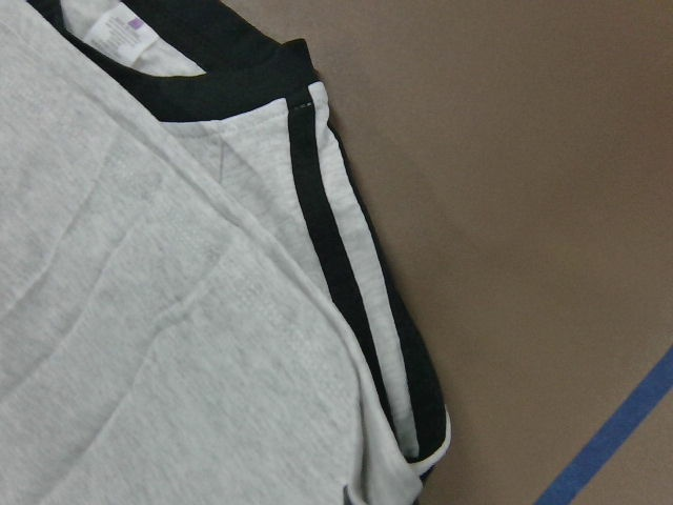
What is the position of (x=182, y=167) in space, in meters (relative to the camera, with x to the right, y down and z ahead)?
(-0.067, -0.036, 0.211)

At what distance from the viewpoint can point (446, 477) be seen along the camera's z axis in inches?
7.70

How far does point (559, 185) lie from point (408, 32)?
9.1 centimetres

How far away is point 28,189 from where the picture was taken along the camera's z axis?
21.9 centimetres

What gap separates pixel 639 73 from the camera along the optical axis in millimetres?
200

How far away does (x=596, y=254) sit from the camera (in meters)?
0.193

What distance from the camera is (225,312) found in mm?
202

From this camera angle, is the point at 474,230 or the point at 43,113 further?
the point at 43,113

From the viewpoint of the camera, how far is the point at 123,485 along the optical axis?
20.4 cm

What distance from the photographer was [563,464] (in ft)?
0.627

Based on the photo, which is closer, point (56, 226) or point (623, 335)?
point (623, 335)

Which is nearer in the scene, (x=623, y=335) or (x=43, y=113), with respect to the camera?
(x=623, y=335)

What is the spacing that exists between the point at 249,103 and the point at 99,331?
0.388ft

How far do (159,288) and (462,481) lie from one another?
0.147 meters

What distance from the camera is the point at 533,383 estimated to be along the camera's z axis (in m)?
0.195

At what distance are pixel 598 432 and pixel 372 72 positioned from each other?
0.569ft

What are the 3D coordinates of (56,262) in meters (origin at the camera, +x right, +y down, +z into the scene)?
(-0.124, 0.005, 0.214)

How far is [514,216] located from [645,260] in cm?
5.3

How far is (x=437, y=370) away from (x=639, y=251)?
0.093m

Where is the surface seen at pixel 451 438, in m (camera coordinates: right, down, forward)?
(0.046, 0.076, 0.197)

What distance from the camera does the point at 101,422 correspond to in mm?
207
